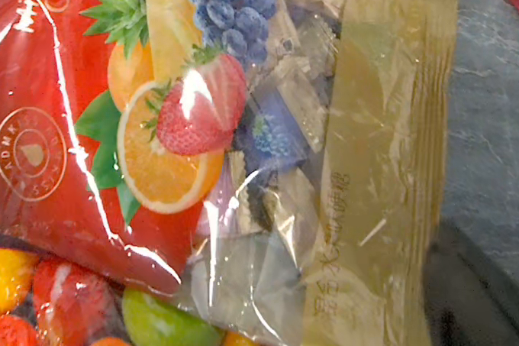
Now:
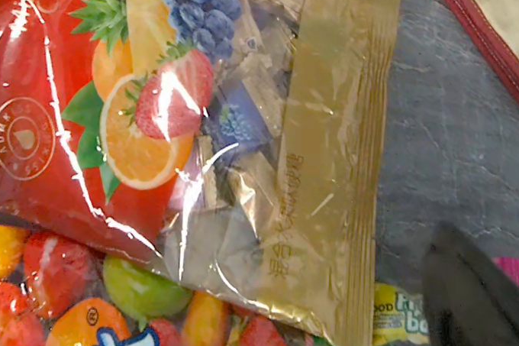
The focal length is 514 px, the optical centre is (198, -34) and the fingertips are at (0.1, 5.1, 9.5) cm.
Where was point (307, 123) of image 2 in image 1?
[353, 136]
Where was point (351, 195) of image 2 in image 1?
[407, 221]
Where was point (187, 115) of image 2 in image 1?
[216, 128]
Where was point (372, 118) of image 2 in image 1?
[429, 132]
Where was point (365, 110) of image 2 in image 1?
[420, 122]
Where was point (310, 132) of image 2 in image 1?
[357, 147]
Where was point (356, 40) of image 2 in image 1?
[406, 40]
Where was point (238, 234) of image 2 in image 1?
[276, 264]
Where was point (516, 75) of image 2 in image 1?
out of view
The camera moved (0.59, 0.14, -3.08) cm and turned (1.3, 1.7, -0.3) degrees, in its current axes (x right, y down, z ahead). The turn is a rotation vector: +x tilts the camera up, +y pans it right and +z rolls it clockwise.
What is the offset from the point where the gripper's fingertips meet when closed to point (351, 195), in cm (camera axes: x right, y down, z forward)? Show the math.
In image 1: (407, 221)
Lens distortion: small
With the camera's turn undone = (407, 221) rotated by (-1.3, -1.7, 0.3) degrees = (390, 234)
Parallax in x = 390 − 351 = 39 px
Pixels from centre = 390 − 198 = 192 px
Depth = (focal length × move right − pixels from centre × move ahead) / parallax = (514 × 0.59 − 192 × (-3.08)) / 39 = (303.26 − (-591.36)) / 39 = 894.62 / 39 = 22.9 cm
Right of the camera ≈ 6.8 cm
Down from the camera ≈ 9.5 cm
Offset = (right, down, depth) − fingertips = (6.8, 9.5, 22.9) − (0.1, 5.1, 9.5) = (6.7, 4.4, 13.4) cm
Would the fingertips close on that exact spot? no
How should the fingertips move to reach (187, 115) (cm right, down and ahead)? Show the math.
In image 1: (216, 128)
Lens distortion: small
With the camera's turn undone = (216, 128) rotated by (-1.3, -1.7, 0.3) degrees = (200, 141)
Parallax in y = 141 − 115 = 26 px
Pixels from centre = 141 − (-34) = 175 px
Depth = (focal length × move down − pixels from centre × move ahead) / parallax = (514 × 0.14 − 175 × (-3.08)) / 26 = (71.96 − (-539)) / 26 = 610.96 / 26 = 23.5 cm
Right of the camera ≈ -0.5 cm
Down from the camera ≈ 6.4 cm
Offset = (right, down, depth) − fingertips = (-0.5, 6.4, 23.5) − (0.1, 5.1, 9.5) = (-0.6, 1.3, 14.0) cm
Would the fingertips close on that exact spot? no
